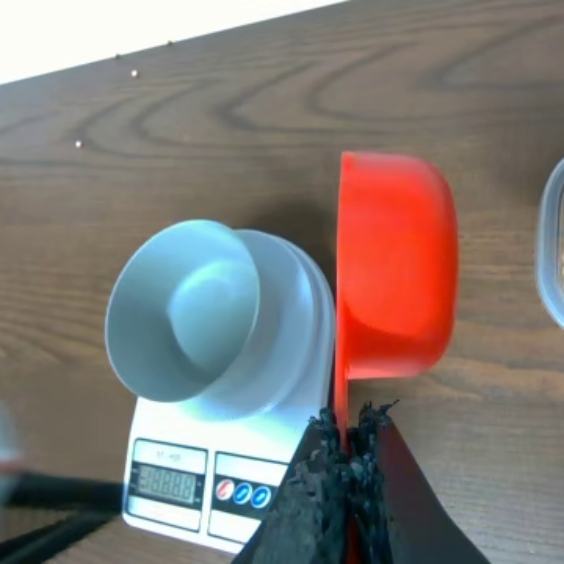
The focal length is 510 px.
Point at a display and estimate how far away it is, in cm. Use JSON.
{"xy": [169, 484], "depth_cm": 36.0}
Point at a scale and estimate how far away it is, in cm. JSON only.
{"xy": [213, 441], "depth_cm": 35.2}
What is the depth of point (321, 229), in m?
0.400
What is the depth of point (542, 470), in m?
0.292
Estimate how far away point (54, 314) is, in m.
0.485
